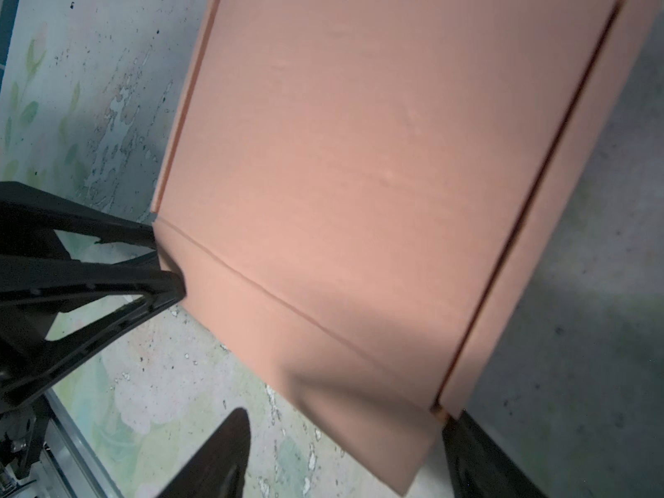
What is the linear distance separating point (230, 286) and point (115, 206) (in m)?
0.19

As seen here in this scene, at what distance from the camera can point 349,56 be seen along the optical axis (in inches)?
3.56

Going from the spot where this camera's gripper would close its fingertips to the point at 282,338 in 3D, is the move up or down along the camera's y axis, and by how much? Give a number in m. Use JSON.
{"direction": "up", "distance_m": 0.024}

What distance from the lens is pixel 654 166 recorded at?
0.09 meters

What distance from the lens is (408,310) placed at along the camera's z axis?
78 millimetres

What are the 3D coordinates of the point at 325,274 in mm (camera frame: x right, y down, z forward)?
(-2, 8, 91)

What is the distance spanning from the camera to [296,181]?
0.324 feet

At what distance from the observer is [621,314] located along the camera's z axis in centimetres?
8.6

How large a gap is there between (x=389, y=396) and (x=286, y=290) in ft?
0.15

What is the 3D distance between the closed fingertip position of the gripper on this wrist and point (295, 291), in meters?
0.04

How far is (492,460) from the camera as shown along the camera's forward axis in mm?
66

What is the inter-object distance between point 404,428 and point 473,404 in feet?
0.13

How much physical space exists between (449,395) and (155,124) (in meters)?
0.26

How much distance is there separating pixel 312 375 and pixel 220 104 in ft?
0.35

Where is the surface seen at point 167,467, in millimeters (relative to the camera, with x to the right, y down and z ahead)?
(-108, 134, 183)

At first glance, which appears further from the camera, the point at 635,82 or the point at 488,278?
the point at 635,82

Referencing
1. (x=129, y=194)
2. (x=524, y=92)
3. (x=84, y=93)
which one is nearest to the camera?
(x=524, y=92)

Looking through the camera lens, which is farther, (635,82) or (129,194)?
(129,194)

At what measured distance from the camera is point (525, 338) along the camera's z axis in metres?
0.10

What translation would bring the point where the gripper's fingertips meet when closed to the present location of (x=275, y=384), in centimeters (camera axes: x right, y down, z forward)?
(-2.4, -0.6, 1.4)

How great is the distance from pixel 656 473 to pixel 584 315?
46mm

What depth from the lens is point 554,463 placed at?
0.294ft

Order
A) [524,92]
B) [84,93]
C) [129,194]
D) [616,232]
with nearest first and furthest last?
1. [524,92]
2. [616,232]
3. [129,194]
4. [84,93]

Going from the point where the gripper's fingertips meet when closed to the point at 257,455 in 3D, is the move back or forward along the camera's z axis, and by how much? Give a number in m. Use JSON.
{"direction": "forward", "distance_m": 0.056}

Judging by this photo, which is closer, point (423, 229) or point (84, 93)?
point (423, 229)

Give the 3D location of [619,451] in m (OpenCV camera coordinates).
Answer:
(0.091, 0.060, 0.082)

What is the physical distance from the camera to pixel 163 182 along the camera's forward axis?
0.14m
